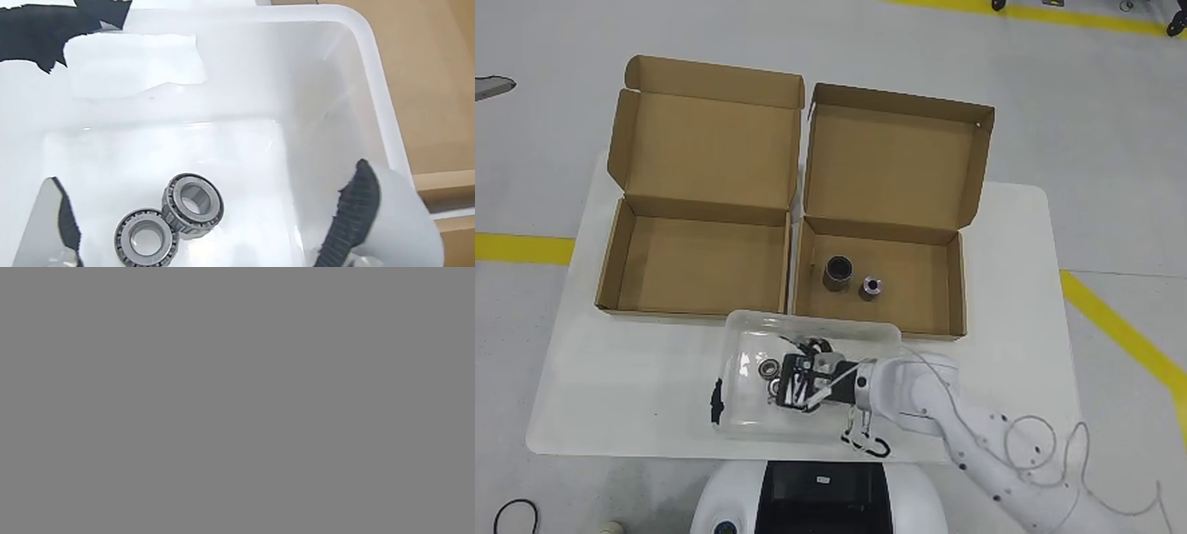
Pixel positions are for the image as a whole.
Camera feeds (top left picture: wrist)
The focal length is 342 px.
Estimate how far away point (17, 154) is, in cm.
22.7
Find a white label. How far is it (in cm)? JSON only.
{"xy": [134, 64], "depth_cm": 18.0}
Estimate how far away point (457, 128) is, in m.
0.247
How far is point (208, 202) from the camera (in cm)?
20.9
